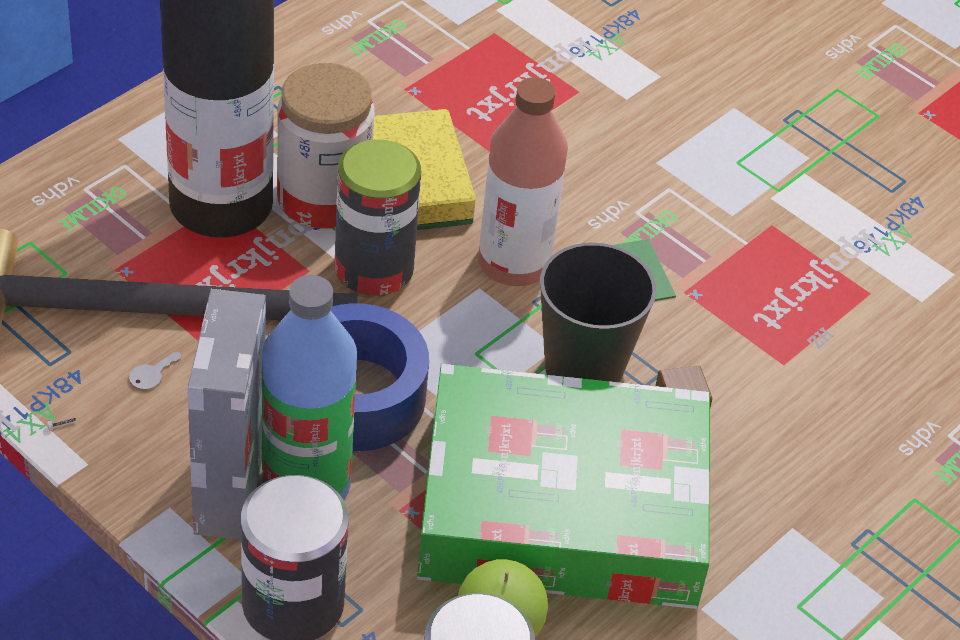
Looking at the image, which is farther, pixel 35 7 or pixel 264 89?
pixel 35 7

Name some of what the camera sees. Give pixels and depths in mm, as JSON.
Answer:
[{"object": "can", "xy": [293, 558], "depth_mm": 1449}, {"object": "cup", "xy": [593, 299], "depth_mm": 1715}]

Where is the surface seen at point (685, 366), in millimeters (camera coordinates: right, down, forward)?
(167, 38, 1735)

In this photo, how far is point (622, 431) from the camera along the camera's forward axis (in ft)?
5.279

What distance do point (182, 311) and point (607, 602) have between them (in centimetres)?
42.1

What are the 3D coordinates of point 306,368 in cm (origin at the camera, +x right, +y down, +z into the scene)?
(-12.1, 3.4, 148.9)

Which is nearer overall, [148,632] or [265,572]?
[265,572]

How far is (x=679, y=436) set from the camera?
1.610 meters

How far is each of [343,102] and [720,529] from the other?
1.501 ft

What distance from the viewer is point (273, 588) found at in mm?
1476

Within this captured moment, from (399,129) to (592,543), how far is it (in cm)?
47.6

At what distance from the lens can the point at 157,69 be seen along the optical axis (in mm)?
3115

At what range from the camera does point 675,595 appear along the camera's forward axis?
156.5cm

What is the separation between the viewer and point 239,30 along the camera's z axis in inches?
64.14

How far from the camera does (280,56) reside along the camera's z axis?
1.948 meters

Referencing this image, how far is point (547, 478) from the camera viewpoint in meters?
1.574

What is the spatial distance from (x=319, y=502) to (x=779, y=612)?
359mm

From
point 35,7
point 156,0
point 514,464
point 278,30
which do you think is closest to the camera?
point 514,464
